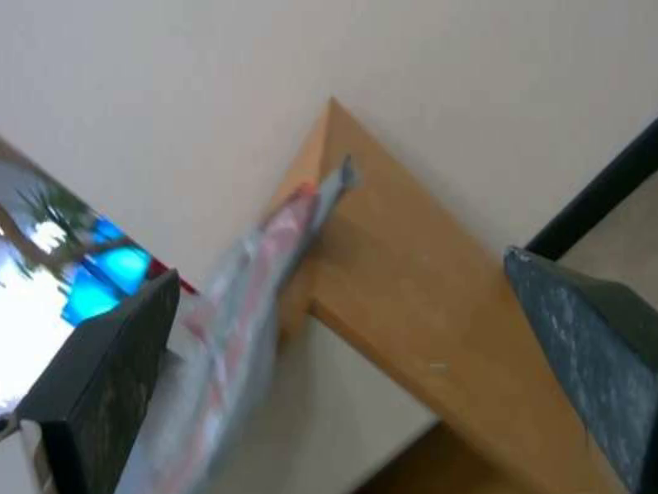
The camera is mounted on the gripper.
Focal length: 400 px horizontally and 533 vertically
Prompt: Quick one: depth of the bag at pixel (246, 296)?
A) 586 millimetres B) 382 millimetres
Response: B) 382 millimetres

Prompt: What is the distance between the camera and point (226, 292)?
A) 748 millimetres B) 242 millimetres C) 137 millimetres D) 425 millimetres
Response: D) 425 millimetres

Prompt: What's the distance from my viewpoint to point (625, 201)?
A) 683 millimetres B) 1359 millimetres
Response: A) 683 millimetres

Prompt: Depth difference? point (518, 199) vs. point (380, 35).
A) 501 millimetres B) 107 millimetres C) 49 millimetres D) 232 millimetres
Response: B) 107 millimetres

